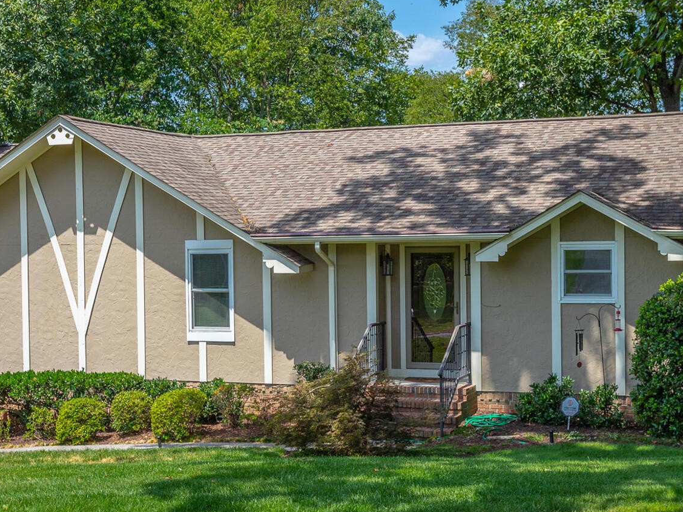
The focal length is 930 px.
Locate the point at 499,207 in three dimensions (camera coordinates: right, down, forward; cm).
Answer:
(257, -79, 1547)

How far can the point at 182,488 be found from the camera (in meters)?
8.94

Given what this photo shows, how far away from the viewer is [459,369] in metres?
15.5

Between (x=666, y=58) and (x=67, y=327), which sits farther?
(x=666, y=58)

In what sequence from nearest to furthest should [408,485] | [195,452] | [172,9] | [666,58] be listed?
[408,485] < [195,452] < [666,58] < [172,9]

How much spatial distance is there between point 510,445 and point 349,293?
4.28 metres

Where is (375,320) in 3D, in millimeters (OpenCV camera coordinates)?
(564, 1081, 15694)

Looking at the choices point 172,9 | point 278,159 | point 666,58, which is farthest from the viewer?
point 172,9

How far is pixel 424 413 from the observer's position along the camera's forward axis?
47.3ft

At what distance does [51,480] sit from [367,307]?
6.95m

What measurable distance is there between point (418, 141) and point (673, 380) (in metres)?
7.70

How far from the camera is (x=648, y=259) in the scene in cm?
1432

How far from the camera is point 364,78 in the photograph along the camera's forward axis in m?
34.9

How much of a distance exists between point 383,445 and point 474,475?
8.95ft

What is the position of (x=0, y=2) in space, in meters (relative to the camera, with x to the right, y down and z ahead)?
(-8.81, -6.58, 23.69)

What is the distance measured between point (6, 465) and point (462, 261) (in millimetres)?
8024

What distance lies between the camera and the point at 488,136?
725 inches

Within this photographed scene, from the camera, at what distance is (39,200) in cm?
1689

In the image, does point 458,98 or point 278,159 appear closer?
point 278,159

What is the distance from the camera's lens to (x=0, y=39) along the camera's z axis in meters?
22.5

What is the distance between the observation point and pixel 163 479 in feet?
31.6

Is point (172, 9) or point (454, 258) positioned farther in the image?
point (172, 9)

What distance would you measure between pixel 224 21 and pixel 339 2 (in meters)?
4.66
